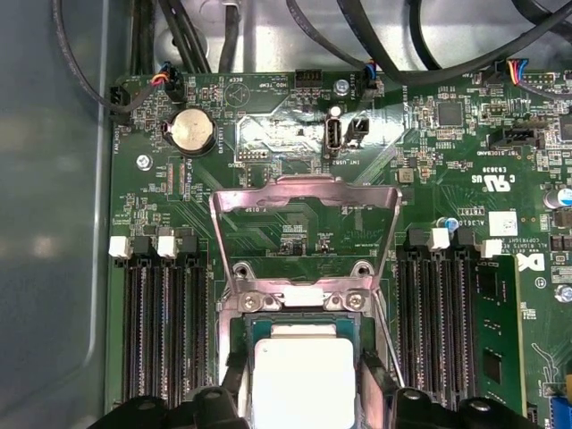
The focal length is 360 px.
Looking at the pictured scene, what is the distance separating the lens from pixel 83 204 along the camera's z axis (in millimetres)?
150

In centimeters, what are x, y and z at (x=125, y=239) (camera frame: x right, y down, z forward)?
(-6.6, 0.9, 14.8)

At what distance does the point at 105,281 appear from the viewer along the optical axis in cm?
16.1

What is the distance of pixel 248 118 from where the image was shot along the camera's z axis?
0.17 meters

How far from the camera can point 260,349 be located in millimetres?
151

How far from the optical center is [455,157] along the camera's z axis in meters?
0.17

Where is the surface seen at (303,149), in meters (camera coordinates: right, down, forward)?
(0.009, -0.032, 0.168)

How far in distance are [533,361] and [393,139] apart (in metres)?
0.12

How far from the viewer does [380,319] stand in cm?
15.9

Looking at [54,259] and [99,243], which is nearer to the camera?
[54,259]

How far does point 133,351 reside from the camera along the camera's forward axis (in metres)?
0.16

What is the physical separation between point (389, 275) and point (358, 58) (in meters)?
0.11

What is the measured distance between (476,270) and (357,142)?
7.8 centimetres

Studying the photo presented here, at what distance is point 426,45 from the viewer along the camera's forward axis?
7.28 inches

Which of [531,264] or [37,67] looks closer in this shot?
[37,67]

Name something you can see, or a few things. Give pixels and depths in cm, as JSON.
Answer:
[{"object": "cpu", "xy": [304, 358], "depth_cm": 14.8}, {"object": "open motherboard socket", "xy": [304, 298], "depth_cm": 15.7}, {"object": "coin battery", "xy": [192, 131], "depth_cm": 16.4}]

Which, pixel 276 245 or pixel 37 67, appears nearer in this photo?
pixel 37 67

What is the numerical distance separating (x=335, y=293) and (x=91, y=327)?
0.356 feet
